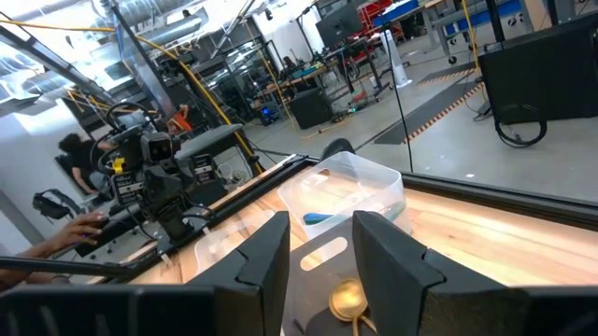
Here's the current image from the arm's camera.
[INFO] the gold spoon lateral side: right
[INFO] end effector to the gold spoon axial (millimetres): 156
